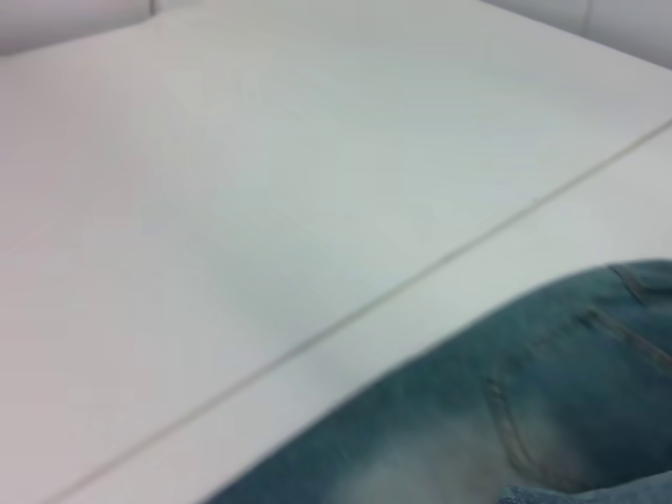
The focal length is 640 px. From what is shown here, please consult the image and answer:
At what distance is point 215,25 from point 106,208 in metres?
0.414

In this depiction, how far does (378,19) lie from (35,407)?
0.693 m

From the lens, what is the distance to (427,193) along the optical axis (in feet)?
1.836

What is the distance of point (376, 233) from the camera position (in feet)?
1.688

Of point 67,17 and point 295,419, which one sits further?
point 67,17

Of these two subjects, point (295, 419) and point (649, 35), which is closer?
point (295, 419)

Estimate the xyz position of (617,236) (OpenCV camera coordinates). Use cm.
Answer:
(23.1, -1.4, 51.7)

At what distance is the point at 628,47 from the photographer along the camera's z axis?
2.713 ft

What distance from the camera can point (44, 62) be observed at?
2.465 feet

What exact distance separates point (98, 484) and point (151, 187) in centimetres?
28.4

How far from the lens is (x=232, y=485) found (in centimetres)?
33.9

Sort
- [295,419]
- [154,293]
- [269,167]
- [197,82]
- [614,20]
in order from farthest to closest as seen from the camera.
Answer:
[614,20] → [197,82] → [269,167] → [154,293] → [295,419]

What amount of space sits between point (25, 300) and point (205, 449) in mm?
183

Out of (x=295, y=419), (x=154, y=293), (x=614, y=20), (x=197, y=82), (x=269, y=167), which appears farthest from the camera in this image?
(x=614, y=20)

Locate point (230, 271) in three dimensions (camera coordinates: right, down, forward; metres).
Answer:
(-0.073, 0.013, 0.475)

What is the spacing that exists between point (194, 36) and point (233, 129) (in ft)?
0.827

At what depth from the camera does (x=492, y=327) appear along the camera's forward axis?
1.376ft

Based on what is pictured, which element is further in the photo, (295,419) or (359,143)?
(359,143)

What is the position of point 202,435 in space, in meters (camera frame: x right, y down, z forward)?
(-0.072, 0.103, 0.366)

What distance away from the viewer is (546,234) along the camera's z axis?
0.518m

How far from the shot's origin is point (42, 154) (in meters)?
0.595

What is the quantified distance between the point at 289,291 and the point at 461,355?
0.429ft

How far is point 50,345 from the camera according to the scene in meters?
0.416
